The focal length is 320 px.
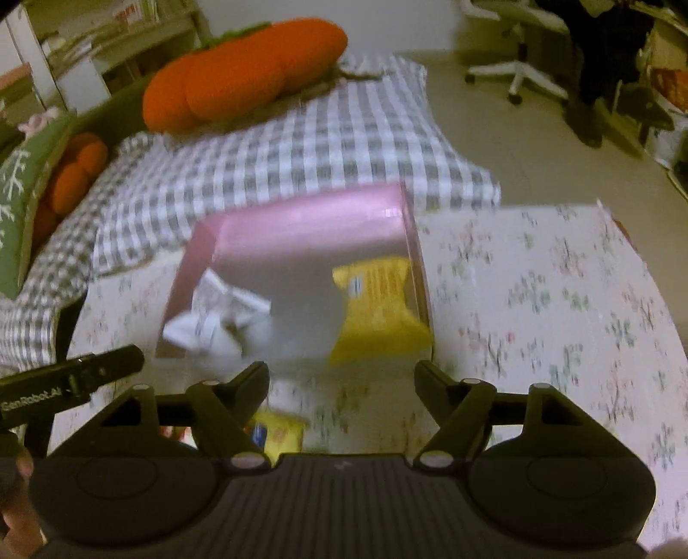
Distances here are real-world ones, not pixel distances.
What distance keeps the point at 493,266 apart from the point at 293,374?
0.723ft

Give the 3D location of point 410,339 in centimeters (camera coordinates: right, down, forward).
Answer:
(4.7, 3.2, 21.3)

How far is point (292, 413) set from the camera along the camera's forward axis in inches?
10.01

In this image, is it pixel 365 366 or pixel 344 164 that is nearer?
pixel 365 366

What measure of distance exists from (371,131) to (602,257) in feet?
1.033

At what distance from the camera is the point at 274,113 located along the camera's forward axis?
1.406 ft

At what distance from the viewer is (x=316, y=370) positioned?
26.7cm

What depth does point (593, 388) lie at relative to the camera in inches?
8.07

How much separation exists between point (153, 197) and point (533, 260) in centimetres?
48.5

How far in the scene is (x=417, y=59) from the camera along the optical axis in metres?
1.577

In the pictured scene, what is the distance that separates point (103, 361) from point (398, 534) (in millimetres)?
181

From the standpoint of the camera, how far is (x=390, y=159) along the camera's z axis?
0.339 meters

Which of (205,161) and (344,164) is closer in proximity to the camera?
(344,164)

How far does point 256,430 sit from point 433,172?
320 mm

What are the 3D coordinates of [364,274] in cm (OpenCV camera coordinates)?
(1.9, -1.4, 25.8)

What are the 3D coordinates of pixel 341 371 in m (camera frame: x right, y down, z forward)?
(0.000, 0.066, 0.263)

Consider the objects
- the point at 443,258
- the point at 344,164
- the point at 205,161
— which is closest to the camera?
the point at 443,258

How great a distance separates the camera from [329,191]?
0.343 meters

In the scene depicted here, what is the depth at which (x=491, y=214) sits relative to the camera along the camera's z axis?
336 mm

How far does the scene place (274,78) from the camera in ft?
1.160

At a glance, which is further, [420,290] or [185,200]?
[185,200]

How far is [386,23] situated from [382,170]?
1861 mm

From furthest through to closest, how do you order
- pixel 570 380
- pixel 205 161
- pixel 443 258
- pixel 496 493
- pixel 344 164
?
pixel 205 161, pixel 344 164, pixel 443 258, pixel 570 380, pixel 496 493
